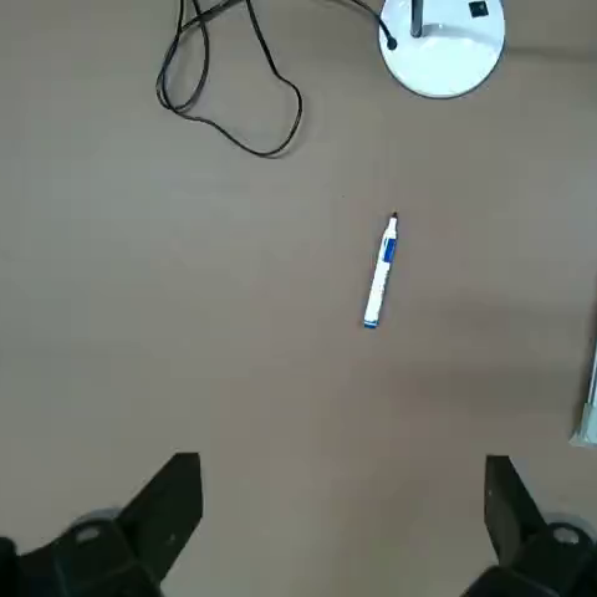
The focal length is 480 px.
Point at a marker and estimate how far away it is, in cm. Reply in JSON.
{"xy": [389, 236], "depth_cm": 55.1}
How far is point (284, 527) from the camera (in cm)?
59.8
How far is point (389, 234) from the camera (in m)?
0.55
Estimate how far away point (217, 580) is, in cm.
60.2
